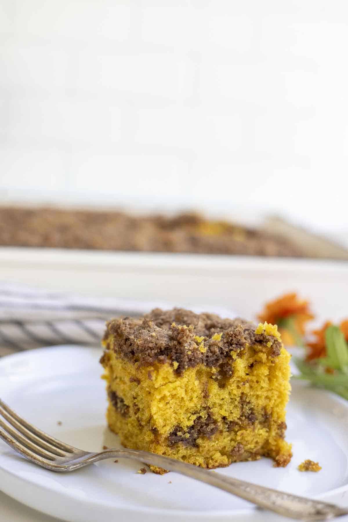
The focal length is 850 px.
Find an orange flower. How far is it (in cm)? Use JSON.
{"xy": [288, 312], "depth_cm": 44.4}
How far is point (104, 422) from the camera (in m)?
0.350
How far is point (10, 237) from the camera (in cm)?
53.1
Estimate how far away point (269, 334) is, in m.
0.329
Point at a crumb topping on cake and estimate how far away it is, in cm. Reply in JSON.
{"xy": [187, 339], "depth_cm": 31.8}
